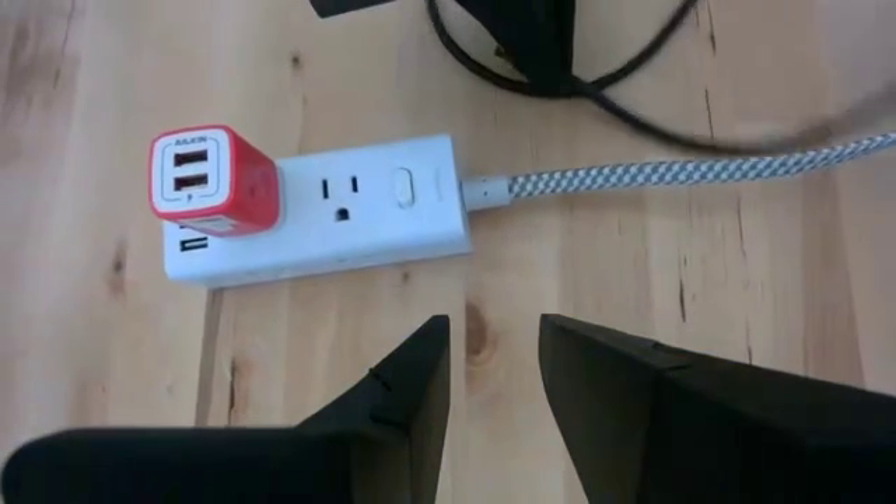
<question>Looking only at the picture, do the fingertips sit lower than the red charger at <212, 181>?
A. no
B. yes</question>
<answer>B</answer>
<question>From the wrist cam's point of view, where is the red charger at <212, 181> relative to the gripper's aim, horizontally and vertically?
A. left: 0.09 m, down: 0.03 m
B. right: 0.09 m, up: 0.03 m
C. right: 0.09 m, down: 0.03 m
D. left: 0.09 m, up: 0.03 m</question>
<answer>D</answer>
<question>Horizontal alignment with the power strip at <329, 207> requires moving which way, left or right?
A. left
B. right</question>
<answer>A</answer>
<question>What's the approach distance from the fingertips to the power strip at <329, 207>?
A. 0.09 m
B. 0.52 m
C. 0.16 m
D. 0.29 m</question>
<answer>A</answer>
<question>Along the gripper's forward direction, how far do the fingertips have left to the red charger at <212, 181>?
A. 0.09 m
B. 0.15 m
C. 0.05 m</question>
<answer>C</answer>
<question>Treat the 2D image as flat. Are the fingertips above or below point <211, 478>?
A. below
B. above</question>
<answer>B</answer>
